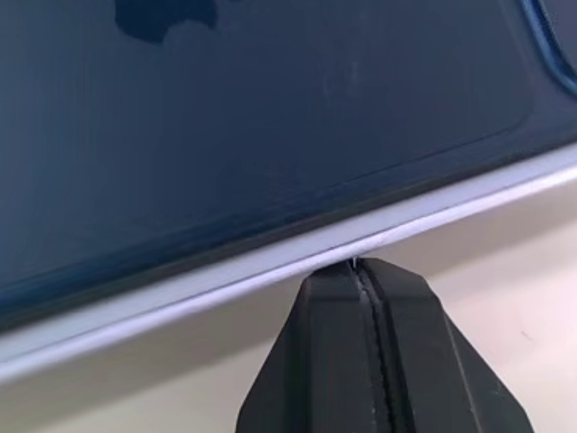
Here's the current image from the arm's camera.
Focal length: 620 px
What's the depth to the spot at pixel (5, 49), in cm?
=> 8.5
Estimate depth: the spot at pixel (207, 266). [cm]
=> 8.8
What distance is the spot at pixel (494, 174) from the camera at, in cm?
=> 10.5
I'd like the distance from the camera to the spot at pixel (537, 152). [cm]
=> 10.7
